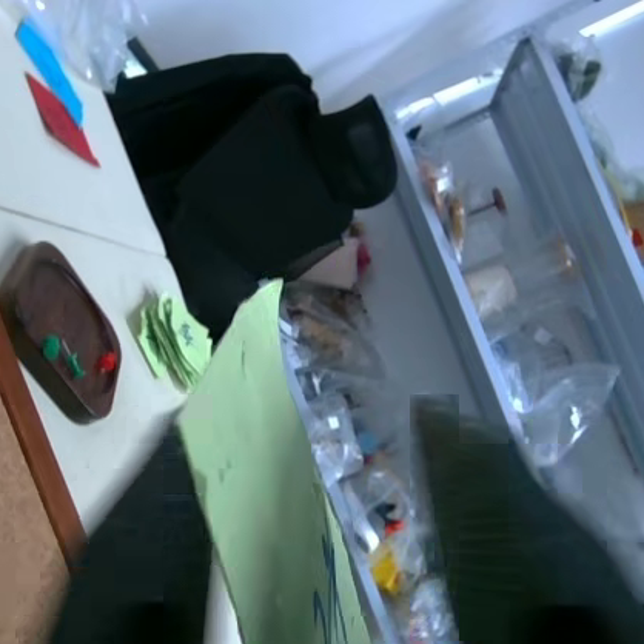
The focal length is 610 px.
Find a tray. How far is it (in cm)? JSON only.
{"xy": [60, 333], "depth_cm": 31.5}
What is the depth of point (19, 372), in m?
0.267
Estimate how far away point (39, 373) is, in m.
0.294
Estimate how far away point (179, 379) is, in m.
0.507
